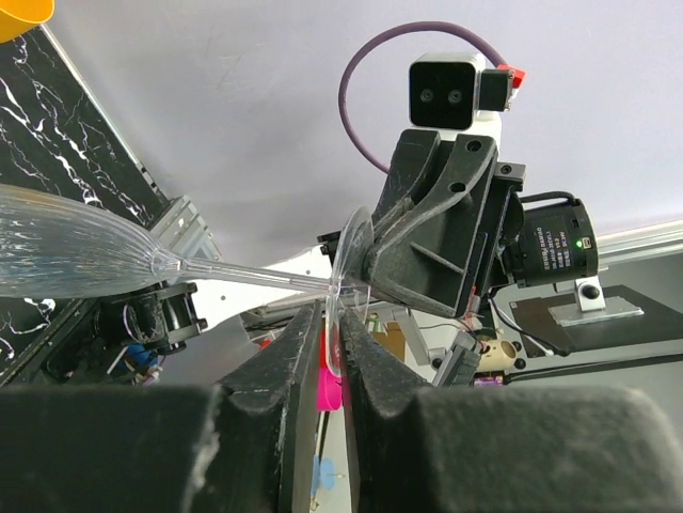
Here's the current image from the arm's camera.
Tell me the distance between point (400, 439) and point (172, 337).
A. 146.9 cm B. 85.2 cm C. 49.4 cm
C. 49.4 cm
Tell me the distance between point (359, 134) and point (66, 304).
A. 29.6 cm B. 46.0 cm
B. 46.0 cm
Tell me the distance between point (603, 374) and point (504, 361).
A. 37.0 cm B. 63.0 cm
B. 63.0 cm
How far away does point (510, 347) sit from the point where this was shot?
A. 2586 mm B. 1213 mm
A. 2586 mm
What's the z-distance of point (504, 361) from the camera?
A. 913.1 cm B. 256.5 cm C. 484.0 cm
B. 256.5 cm
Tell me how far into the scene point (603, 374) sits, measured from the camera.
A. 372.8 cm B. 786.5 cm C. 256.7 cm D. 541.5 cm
C. 256.7 cm
